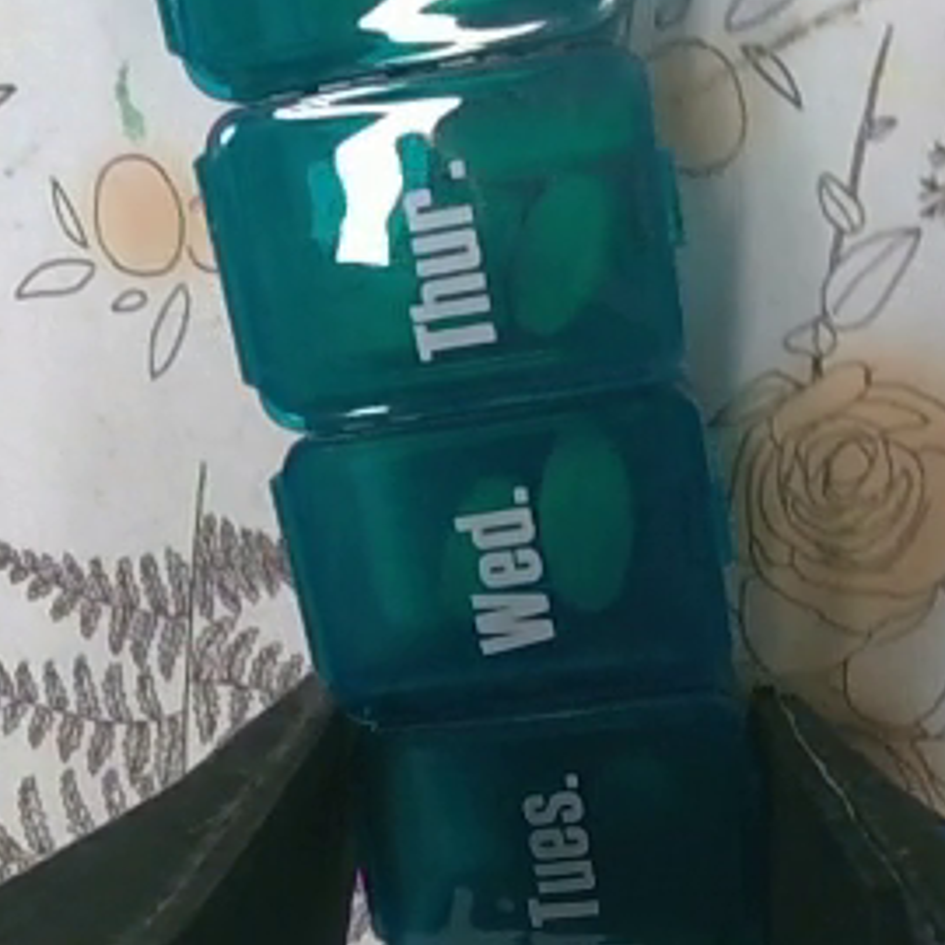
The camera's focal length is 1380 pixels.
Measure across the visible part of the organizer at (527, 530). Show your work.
Real size ≈ 4.1 cm
Edge pixels: (292, 566), (718, 501)
Apparent size = √((718 − 292)² + (566 − 501)²) = 431 px
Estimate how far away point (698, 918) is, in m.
0.133
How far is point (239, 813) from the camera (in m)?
0.103
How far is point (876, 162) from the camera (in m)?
0.131
